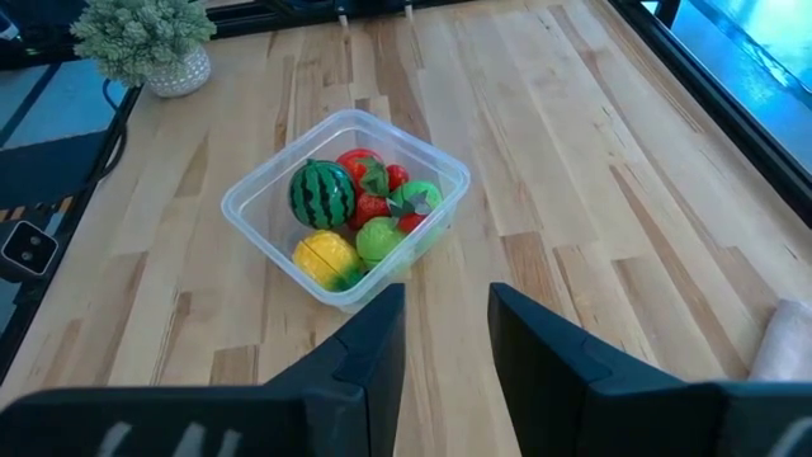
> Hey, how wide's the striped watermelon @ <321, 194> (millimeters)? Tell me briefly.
Width-wise, the striped watermelon @ <321, 194> comes in at 57 millimeters.
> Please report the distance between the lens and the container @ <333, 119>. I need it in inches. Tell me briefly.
The range from the camera to the container @ <333, 119> is 17.0 inches.
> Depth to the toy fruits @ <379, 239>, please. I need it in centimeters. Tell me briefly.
The camera is separated from the toy fruits @ <379, 239> by 35.2 centimeters.
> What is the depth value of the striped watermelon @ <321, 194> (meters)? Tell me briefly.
Along the camera's viewing axis, the striped watermelon @ <321, 194> is 0.368 meters out.
